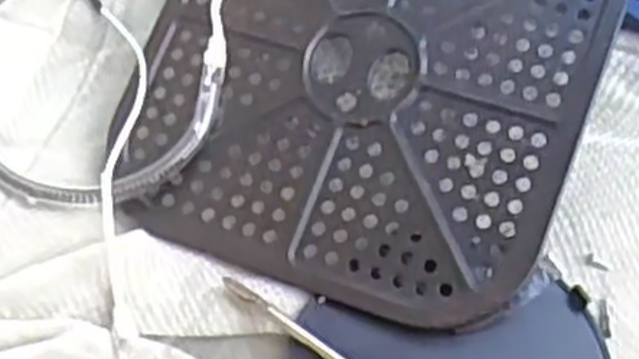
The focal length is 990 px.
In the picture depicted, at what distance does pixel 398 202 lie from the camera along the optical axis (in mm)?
456

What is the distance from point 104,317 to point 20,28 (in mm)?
170

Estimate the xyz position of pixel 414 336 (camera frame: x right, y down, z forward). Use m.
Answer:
(0.043, 0.071, 0.448)

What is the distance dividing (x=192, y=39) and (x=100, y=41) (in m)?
0.056

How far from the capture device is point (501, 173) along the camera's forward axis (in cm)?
44.8

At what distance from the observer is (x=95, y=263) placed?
0.459 metres

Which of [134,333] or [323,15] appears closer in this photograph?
[134,333]

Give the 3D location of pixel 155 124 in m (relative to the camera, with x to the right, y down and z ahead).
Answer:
(-0.081, -0.027, 0.495)

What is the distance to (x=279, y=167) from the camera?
0.477 metres

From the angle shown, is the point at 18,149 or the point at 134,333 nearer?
the point at 134,333

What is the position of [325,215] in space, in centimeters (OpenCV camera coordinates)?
(0.3, 1.7, 46.4)

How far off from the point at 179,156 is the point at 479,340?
169 mm

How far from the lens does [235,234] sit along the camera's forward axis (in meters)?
0.473

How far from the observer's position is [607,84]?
0.484 m

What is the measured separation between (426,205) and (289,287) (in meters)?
0.074

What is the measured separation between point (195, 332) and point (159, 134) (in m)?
0.103

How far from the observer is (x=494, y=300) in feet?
1.411

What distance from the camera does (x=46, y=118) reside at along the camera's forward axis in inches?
19.78

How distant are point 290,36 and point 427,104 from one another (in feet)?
0.257

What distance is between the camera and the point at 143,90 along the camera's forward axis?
49.0 cm
